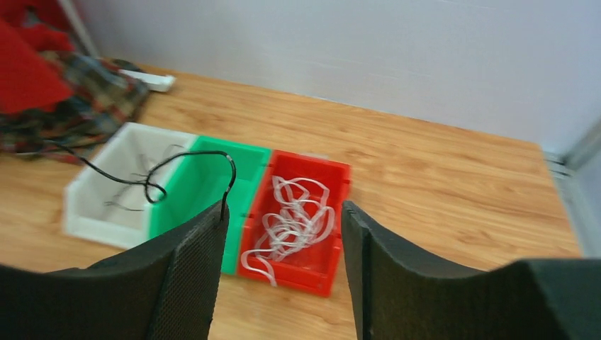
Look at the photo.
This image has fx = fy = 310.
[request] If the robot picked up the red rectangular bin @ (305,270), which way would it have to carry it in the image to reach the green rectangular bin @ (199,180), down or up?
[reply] up
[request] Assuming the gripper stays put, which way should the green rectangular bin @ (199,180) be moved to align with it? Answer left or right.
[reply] right
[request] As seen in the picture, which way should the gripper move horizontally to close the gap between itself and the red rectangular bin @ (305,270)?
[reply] right
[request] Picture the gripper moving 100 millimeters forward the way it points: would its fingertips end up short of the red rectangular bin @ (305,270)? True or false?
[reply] false
